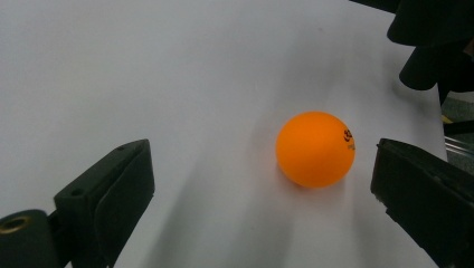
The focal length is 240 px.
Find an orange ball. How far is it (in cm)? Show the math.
Pixel: (314, 140)
Edge pixels: (276, 149), (354, 149)
Apparent span = 354 − 276 = 78 px
True span ≈ 3.8 cm
Distance = focal length × true span / apparent span = 240 × 3.8 / 78 = 11.7 cm
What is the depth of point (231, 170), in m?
0.141
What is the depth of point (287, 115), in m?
0.172
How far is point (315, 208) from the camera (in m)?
0.134
